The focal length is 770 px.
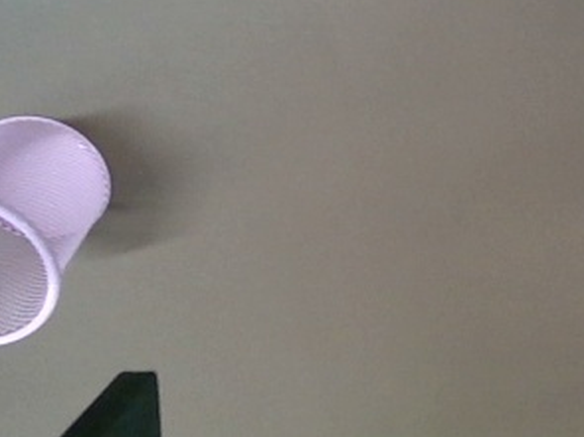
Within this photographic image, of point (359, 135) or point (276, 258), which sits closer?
point (359, 135)

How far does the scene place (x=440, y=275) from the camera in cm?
50.5

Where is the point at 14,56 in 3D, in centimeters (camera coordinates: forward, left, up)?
(45.3, 15.2, 9.2)

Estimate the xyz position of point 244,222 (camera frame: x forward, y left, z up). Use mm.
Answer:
(496, 28, -1)

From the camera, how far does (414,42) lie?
16.74 inches

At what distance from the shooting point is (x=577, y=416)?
558 millimetres

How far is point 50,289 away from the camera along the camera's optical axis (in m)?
0.411

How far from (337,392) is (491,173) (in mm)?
200

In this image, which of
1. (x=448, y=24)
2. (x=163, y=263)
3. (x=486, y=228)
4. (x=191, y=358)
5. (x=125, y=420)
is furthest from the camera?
(x=191, y=358)

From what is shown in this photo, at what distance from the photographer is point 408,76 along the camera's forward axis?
17.17 inches

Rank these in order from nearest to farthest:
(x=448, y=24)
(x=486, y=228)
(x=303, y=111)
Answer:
(x=448, y=24), (x=303, y=111), (x=486, y=228)

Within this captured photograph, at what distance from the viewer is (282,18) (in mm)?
426

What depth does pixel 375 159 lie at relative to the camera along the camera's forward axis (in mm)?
465

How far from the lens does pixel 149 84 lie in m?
0.454

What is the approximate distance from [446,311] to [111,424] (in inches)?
15.82

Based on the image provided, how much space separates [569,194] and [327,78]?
0.170 meters

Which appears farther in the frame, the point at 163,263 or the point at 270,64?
the point at 163,263

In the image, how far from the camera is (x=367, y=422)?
57.4 centimetres

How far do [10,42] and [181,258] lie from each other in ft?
0.533

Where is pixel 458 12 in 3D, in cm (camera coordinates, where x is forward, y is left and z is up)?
(41.4, -9.2, 11.5)

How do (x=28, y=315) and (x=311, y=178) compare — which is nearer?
(x=28, y=315)

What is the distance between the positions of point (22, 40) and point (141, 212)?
0.121 m

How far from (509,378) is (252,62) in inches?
11.41
